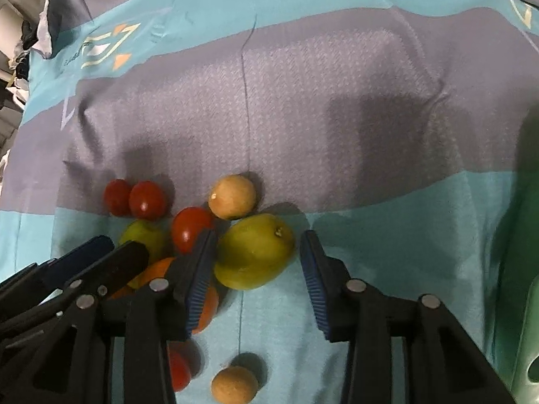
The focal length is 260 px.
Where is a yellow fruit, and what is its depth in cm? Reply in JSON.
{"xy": [232, 198], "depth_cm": 13.6}
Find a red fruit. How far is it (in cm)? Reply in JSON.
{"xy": [116, 192], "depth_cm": 16.5}
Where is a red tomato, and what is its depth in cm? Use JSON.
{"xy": [190, 220], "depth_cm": 13.7}
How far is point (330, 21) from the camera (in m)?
0.16
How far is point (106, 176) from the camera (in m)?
0.19
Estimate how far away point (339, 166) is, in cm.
13.9
